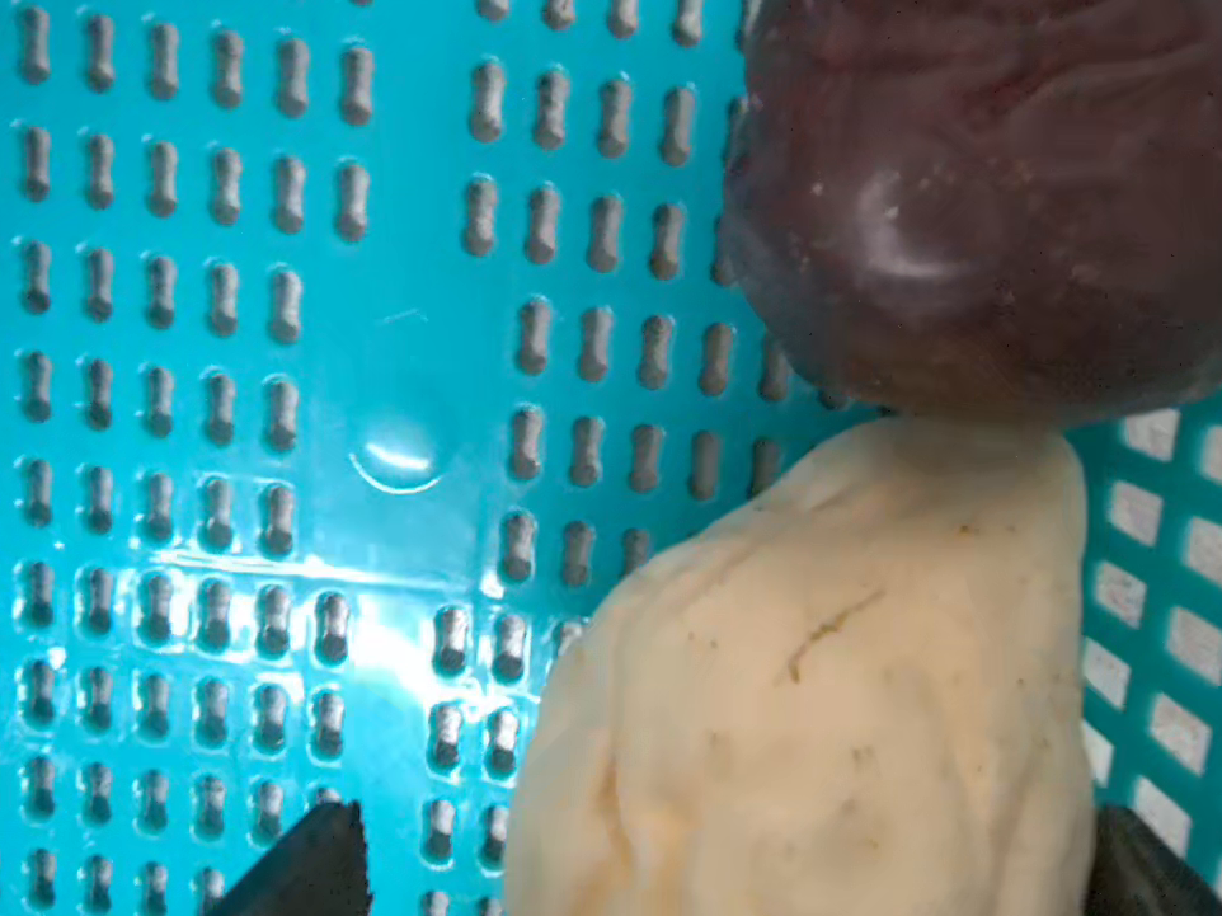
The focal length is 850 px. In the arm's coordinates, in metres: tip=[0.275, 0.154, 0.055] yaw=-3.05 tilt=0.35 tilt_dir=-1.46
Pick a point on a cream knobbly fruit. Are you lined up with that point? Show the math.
Cream knobbly fruit: at (807, 737)
Spot straight below the gripper: (722, 847)
Error right in the image ≈ 0.008 m
Error up in the image ≈ 0.019 m
Image right, in the arm's axes = (cos(yaw), sin(yaw)) = (cos(-3.05), sin(-3.05)) = (-0.996, -0.091)
Image up, in the arm's axes = (-sin(yaw), cos(yaw)) = (0.091, -0.996)
Move = error right × image right + error up × image up = 0.008 × (-0.996, -0.091) + 0.019 × (0.091, -0.996) = (-0.006, -0.020) m
Target = tip + move = (0.275, 0.154) + (-0.006, -0.020) = (0.269, 0.134) m
Distance to move = √((-0.006)² + (-0.020)²) = 0.021 m
Lined up (within 0.02 m)? 0.021 ≥ 0.02, so no
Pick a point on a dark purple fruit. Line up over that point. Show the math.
Dark purple fruit: at (1029, 130)
Spot straight below the gripper: (722, 847)
Error right in the image ≈ 0.027 m
Error up in the image ≈ 0.070 m
Image right, in the arm's axes = (cos(yaw), sin(yaw)) = (cos(-3.05), sin(-3.05)) = (-0.996, -0.091)
Image up, in the arm's axes = (-sin(yaw), cos(yaw)) = (0.091, -0.996)
Move = error right × image right + error up × image up = 0.027 × (-0.996, -0.091) + 0.070 × (0.091, -0.996) = (-0.021, -0.072) m
Target = tip + move = (0.275, 0.154) + (-0.021, -0.072) = (0.254, 0.082) m
Distance to move = √((-0.021)² + (-0.072)²) = 0.075 m
Lined up before the move (within 0.02 m)? 0.075 ≥ 0.02, so no
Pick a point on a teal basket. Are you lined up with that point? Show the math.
Teal basket: at (80, 210)
Spot straight below the gripper: (722, 847)
Error right in the image ≈ -0.093 m
Error up in the image ≈ 0.067 m
Image right, in the arm's axes = (cos(yaw), sin(yaw)) = (cos(-3.05), sin(-3.05)) = (-0.996, -0.091)
Image up, in the arm's axes = (-sin(yaw), cos(yaw)) = (0.091, -0.996)
Move = error right × image right + error up × image up = -0.093 × (-0.996, -0.091) + 0.067 × (0.091, -0.996) = (0.099, -0.058) m
Target = tip + move = (0.275, 0.154) + (0.099, -0.058) = (0.374, 0.096) m
Distance to move = √(0.099² + (-0.058)²) = 0.115 m
Lined up (within 0.02 m)? 0.115 ≥ 0.02, so no
